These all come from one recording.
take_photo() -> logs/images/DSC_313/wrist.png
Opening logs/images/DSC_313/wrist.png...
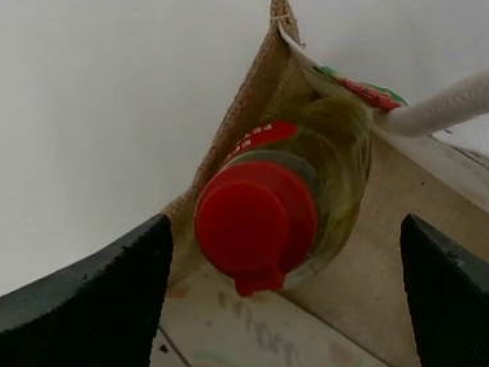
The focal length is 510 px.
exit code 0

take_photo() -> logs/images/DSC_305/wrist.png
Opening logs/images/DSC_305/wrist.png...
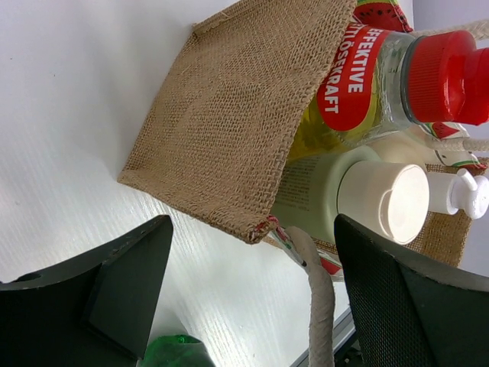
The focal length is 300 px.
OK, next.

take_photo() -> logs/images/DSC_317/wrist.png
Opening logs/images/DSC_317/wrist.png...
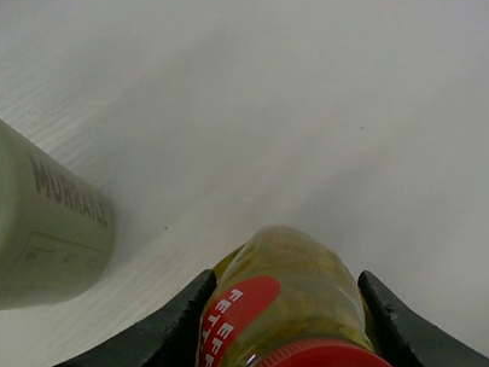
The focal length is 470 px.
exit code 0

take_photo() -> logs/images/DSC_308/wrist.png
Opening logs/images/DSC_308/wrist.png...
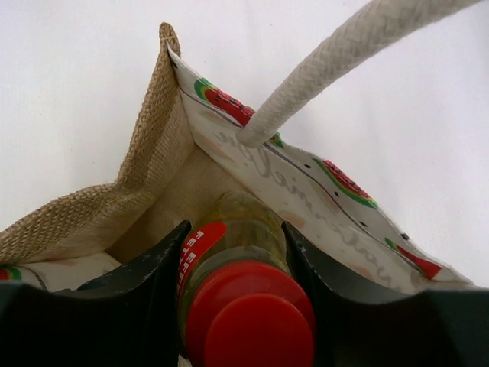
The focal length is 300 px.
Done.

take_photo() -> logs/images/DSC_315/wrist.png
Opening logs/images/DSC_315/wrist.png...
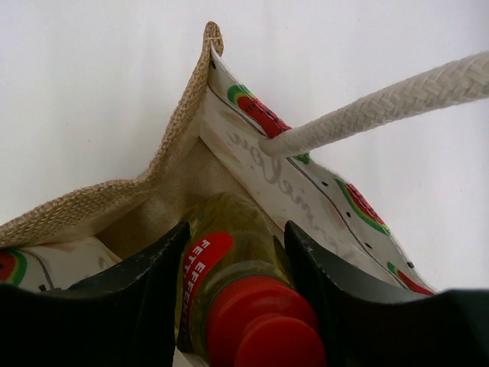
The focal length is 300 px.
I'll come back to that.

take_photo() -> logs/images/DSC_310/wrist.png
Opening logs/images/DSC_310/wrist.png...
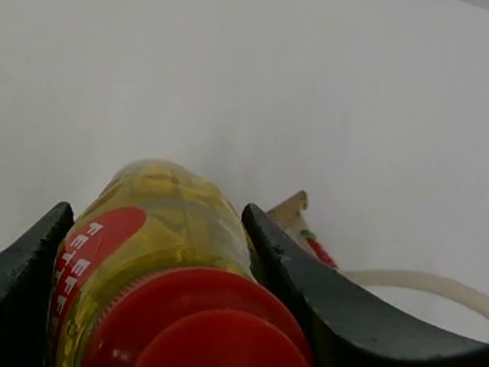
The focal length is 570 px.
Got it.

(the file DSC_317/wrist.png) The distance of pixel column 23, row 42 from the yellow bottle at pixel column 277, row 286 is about 9.2in.
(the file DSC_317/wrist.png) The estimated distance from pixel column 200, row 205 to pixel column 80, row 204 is 3.1in.
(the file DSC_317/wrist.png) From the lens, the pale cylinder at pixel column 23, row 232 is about 5.6in away.
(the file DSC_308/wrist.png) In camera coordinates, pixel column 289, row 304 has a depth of 2.7in.
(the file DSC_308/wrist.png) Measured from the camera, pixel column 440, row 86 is 12.1in away.
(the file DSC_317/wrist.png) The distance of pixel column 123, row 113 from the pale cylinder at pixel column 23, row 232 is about 5.5in.
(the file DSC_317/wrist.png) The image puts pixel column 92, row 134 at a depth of 10.6in.
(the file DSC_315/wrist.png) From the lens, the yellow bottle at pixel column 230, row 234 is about 4.5in away.
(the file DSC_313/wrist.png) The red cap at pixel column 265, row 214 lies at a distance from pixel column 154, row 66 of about 9.6in.
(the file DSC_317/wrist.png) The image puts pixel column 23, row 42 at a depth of 10.9in.
